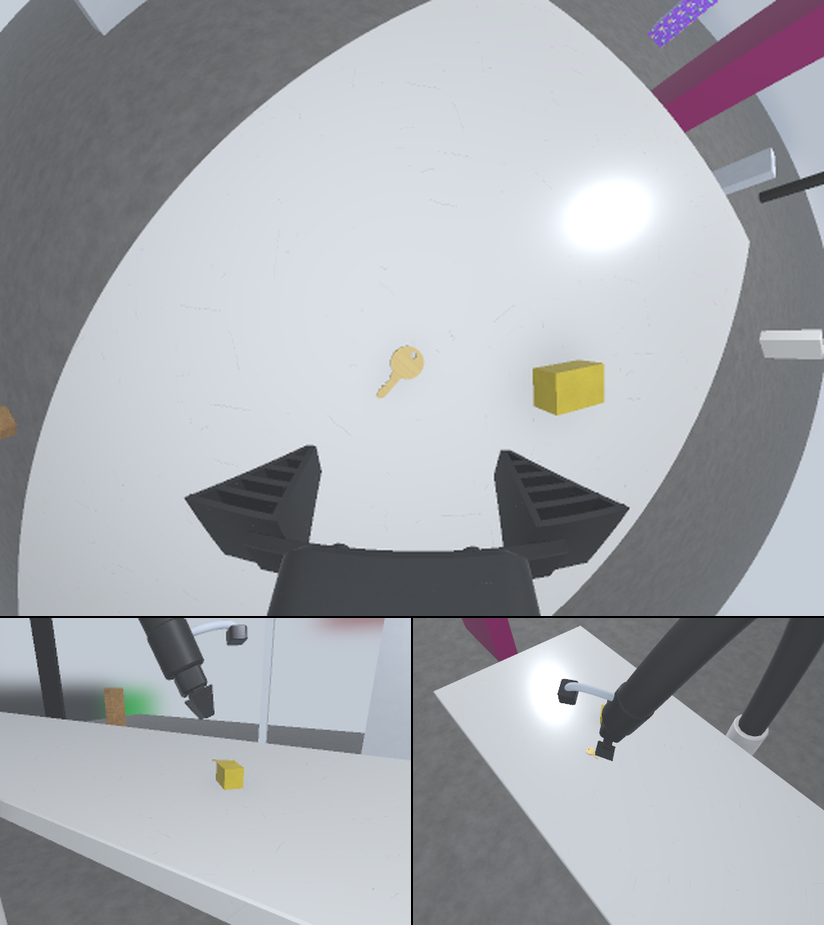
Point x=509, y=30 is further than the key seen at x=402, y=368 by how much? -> 39 mm
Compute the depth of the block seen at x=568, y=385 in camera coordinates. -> 192 mm
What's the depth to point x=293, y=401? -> 192 mm
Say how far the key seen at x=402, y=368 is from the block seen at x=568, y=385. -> 107 mm
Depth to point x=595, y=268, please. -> 235 mm
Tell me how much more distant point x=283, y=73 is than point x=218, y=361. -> 629 mm
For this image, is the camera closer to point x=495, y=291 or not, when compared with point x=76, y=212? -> Yes
